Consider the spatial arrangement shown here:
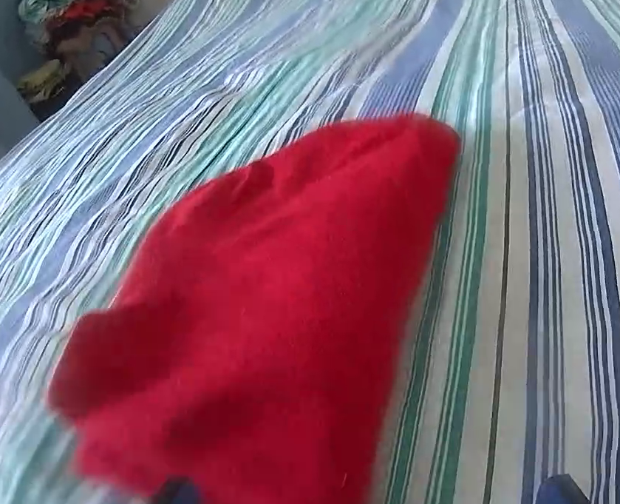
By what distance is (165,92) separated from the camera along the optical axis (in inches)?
30.03

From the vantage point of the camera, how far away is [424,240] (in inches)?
9.66

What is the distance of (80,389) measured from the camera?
23.6 cm

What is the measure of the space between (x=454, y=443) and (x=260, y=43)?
0.78m

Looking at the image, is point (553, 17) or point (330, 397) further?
point (553, 17)

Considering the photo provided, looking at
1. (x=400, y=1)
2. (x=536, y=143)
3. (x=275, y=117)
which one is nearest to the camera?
(x=536, y=143)

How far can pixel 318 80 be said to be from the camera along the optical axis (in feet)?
1.64

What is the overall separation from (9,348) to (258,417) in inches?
12.73

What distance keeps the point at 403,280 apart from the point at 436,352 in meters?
0.04

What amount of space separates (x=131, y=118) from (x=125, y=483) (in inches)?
25.34

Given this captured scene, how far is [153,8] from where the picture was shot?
1965 millimetres

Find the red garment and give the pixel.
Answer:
[263,320]

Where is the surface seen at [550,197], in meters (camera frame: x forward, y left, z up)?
(0.239, -0.137, 0.037)

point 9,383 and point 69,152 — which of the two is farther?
point 69,152

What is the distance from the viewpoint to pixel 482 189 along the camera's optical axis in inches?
10.36

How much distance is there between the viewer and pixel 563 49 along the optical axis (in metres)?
0.38

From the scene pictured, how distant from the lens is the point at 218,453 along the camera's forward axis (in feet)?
0.61

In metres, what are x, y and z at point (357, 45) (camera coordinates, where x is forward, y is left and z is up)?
(0.572, -0.055, 0.282)
